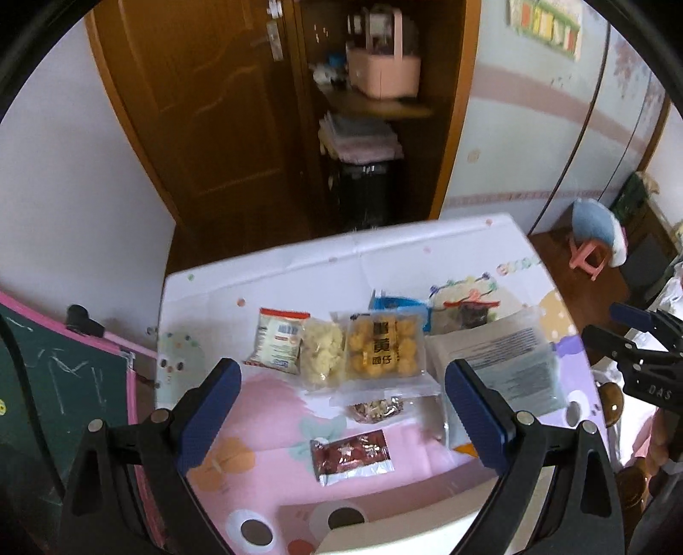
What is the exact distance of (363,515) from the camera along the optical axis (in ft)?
0.701

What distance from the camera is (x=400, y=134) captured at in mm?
898

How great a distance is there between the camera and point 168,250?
1.229 m

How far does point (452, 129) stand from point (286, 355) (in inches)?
28.81

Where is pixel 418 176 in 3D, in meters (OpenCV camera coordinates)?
(0.293, -0.418, 0.878)

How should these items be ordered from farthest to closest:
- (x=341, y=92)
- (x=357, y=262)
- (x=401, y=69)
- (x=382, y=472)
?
(x=341, y=92) → (x=401, y=69) → (x=357, y=262) → (x=382, y=472)

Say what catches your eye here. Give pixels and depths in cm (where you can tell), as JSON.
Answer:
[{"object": "red-brown sachet", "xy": [351, 457], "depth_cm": 24.3}, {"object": "yellow pastry pack", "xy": [383, 346], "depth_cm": 26.4}, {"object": "pale chips bag", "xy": [322, 352], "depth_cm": 27.6}, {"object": "cartoon cloth", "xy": [264, 431], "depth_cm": 27.2}, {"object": "green chalkboard", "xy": [51, 384]}, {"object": "printed label", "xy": [512, 363], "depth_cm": 22.9}]

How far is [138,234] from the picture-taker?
937 millimetres

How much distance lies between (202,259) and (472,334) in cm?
132.5

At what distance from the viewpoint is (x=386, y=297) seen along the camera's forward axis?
33.7cm

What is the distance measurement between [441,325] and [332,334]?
0.447ft

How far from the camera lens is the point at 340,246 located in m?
0.404

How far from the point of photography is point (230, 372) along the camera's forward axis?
95 millimetres

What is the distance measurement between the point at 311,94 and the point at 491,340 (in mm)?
1203

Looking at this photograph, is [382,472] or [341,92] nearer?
[382,472]

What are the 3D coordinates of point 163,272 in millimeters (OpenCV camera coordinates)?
(-916, -89, 1145)

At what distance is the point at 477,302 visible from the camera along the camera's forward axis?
0.298 meters

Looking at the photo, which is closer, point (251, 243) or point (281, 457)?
point (281, 457)
